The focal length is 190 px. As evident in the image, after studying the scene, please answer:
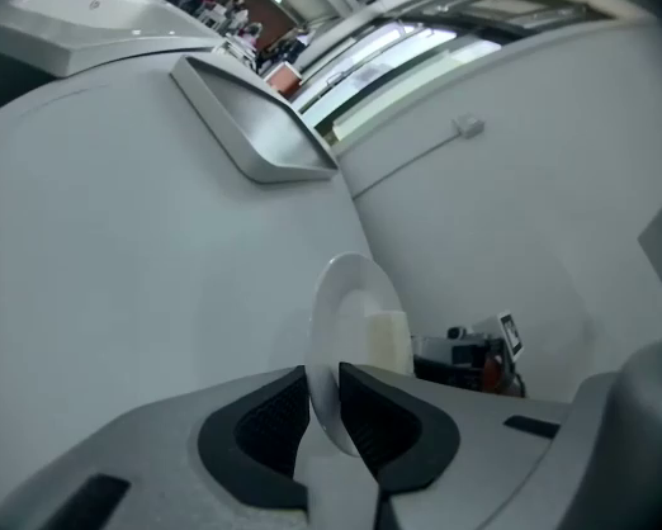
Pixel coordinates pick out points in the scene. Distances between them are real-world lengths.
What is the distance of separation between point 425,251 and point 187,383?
58.7cm

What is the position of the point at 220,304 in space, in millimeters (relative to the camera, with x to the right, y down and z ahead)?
(-83, 30, 129)

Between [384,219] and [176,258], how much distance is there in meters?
0.620

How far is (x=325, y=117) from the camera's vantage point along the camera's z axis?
5.354 ft

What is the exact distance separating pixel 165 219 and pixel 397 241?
0.584 m

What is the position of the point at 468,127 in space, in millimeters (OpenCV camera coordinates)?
(491, -484, 519)

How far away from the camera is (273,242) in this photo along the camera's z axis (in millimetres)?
212

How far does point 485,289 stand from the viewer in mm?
417

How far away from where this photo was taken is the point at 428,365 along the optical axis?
0.578ft

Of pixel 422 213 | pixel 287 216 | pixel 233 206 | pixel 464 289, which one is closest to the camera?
pixel 233 206

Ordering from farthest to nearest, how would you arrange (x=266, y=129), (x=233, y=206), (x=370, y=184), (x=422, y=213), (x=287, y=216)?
(x=370, y=184) > (x=422, y=213) > (x=266, y=129) > (x=287, y=216) > (x=233, y=206)

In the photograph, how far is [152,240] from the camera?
103mm

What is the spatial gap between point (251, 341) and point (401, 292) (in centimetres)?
48.5

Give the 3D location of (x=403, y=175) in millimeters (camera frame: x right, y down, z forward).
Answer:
(264, -321, 640)

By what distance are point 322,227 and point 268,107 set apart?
0.349 metres

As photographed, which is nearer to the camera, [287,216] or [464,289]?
[287,216]

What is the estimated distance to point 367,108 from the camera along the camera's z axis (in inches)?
51.81

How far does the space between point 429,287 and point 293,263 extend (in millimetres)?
425

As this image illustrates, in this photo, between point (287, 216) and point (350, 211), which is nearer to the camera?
point (287, 216)

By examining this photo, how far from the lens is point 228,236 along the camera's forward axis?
0.163 metres

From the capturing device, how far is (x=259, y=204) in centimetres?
22.0

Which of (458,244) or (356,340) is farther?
(458,244)

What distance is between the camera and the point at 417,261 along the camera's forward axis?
1.766ft
